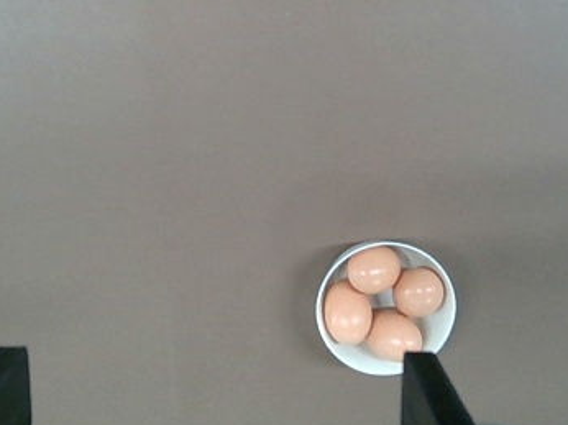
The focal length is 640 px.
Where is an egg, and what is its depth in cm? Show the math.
Pixel: (348, 310)
Opposite edges: (348, 283), (348, 343)
Size in the image = 343 - 283 = 60 px
Actual size ≈ 5.1 cm
Distance = focal length * actual size / size in the image = 640 * 5.1 / 60 = 54.4 cm
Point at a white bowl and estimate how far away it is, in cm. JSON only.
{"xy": [435, 327], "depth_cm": 54.5}
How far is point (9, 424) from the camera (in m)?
0.14
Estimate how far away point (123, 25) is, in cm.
55.2
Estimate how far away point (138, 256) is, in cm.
57.9
